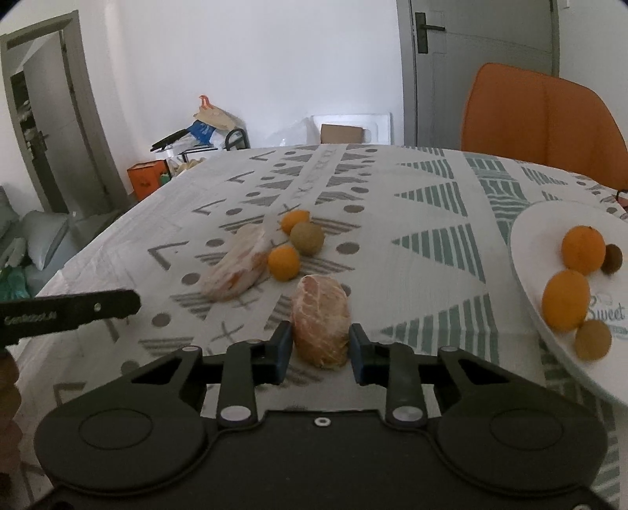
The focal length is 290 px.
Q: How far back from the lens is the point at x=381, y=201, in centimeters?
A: 28.1
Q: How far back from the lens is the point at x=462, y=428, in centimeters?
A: 4.8
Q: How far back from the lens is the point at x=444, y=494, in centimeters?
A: 3.3
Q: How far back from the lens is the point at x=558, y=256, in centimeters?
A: 18.1
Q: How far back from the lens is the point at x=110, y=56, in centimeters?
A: 152.1
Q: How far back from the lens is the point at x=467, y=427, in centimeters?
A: 4.8
